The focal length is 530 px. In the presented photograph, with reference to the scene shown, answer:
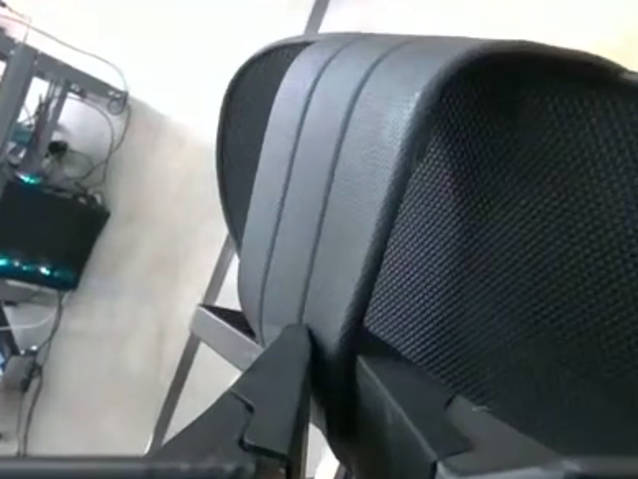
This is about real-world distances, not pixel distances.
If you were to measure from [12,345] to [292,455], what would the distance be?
3.248 meters

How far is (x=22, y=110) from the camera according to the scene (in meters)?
2.641

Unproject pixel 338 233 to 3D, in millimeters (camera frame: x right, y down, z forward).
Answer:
(4, -1, 104)

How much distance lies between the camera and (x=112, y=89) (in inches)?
105.84

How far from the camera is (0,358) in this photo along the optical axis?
2751mm

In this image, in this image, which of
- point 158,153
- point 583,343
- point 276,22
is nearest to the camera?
point 583,343

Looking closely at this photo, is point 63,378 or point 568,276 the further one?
point 63,378

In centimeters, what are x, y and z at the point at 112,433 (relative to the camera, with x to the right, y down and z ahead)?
(-86.5, 81.4, 213.6)

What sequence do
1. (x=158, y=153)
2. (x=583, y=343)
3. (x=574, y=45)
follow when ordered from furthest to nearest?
(x=158, y=153)
(x=574, y=45)
(x=583, y=343)

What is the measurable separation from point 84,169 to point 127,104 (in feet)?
1.347

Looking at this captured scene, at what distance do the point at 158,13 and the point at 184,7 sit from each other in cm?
25.5

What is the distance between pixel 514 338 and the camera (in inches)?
5.13

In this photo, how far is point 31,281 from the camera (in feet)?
8.103

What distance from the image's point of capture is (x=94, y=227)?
8.323 feet

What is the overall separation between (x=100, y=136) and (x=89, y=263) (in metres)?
0.677

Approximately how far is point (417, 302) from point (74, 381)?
2.691 m

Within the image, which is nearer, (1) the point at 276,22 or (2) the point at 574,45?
(2) the point at 574,45

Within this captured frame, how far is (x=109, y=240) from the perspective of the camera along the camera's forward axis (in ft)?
8.330

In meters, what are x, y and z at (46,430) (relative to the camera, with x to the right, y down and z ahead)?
(-1.364, 0.957, 2.531)

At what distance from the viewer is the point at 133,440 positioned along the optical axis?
2017mm

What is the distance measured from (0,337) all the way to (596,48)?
10.480 feet

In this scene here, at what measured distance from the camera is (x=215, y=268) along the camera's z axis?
1.919 meters
